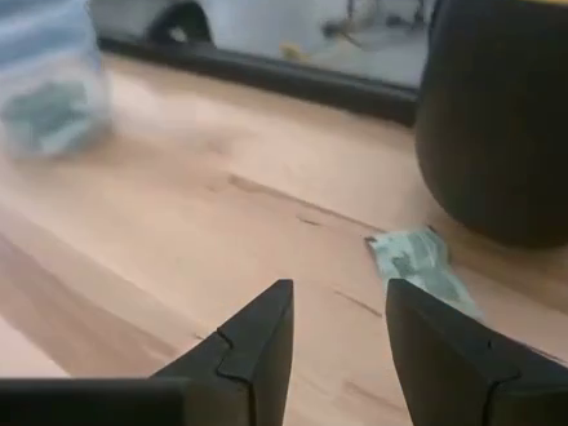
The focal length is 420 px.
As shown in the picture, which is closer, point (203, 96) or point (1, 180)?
point (1, 180)

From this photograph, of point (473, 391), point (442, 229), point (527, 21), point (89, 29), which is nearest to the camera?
point (473, 391)

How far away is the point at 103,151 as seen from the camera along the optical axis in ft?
0.978

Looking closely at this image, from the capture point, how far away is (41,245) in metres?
0.231

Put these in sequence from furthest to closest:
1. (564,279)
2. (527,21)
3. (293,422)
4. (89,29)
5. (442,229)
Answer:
1. (89,29)
2. (442,229)
3. (564,279)
4. (293,422)
5. (527,21)

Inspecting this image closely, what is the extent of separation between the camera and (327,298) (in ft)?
0.603

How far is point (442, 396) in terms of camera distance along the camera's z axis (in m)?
0.072

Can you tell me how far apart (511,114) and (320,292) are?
0.104m

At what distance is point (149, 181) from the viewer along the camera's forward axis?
0.266 m

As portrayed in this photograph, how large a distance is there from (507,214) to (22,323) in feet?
0.701

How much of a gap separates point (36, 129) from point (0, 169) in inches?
1.90

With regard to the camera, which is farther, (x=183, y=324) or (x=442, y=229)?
(x=442, y=229)

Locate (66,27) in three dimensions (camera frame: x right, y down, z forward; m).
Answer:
(-0.130, -0.111, 0.258)

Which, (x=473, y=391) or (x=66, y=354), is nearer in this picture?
(x=473, y=391)

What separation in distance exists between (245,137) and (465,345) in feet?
0.797

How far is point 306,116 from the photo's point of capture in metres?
0.305

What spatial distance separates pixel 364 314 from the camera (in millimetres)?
175

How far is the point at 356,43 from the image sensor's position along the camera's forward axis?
2.421m

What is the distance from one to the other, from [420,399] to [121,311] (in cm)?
14.9

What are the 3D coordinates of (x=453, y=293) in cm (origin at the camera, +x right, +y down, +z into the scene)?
(7.2, 3.4, 17.4)

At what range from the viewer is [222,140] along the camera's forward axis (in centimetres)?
29.2

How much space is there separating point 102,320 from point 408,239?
5.75 inches

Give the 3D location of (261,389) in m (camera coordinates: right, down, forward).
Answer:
(-0.003, 0.027, 0.064)
